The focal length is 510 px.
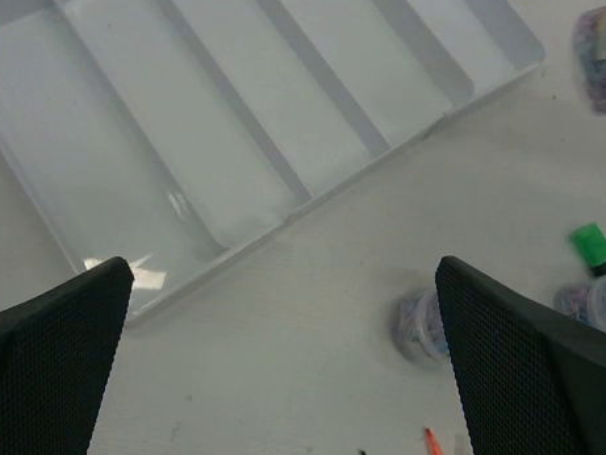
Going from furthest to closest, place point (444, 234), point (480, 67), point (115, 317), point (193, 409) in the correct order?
point (480, 67) > point (444, 234) > point (193, 409) > point (115, 317)

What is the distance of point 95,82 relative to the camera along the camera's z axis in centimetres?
40.9

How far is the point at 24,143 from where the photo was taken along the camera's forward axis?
1.263 feet

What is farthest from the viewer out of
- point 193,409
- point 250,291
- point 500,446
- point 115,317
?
point 250,291

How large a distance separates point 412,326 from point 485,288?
0.266 m

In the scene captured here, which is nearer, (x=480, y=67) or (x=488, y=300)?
(x=488, y=300)

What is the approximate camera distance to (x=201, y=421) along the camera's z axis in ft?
1.183

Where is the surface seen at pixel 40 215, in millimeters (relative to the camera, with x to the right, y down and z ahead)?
(-194, -9, 376)

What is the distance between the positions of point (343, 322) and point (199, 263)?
4.70 inches

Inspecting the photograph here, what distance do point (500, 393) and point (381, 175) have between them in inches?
13.57

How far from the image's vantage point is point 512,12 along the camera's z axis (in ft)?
1.549

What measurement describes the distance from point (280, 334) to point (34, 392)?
11.53 inches

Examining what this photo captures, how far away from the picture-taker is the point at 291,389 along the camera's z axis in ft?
1.240

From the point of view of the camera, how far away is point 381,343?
0.400 m

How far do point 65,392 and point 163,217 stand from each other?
286mm

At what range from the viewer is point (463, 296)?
128 mm

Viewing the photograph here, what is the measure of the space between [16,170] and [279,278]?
20.4 cm

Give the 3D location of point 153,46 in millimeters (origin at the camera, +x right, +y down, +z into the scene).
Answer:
(-126, -152, 426)

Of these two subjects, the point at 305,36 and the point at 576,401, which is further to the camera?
the point at 305,36

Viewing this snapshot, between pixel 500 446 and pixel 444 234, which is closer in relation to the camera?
pixel 500 446

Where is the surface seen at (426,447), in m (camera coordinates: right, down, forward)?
(0.092, 0.164, 0.385)

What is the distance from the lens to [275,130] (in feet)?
1.400

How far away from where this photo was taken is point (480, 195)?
454 mm
